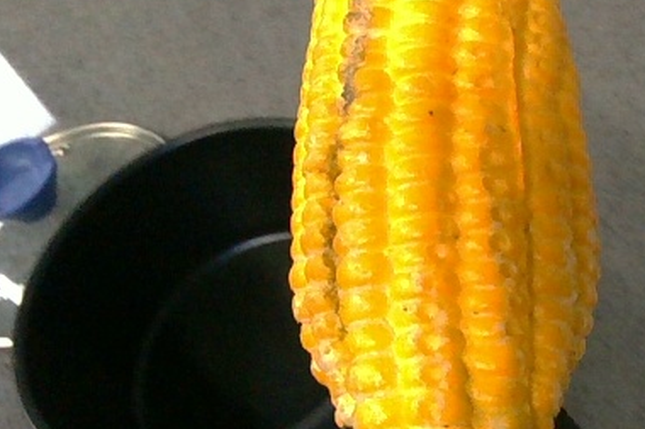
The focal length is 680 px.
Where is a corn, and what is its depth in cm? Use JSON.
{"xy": [443, 216], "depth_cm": 8.4}
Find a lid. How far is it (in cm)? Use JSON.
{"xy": [21, 190], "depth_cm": 38.8}
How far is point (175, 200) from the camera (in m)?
0.338
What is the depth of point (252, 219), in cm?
36.2
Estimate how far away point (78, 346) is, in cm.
30.7
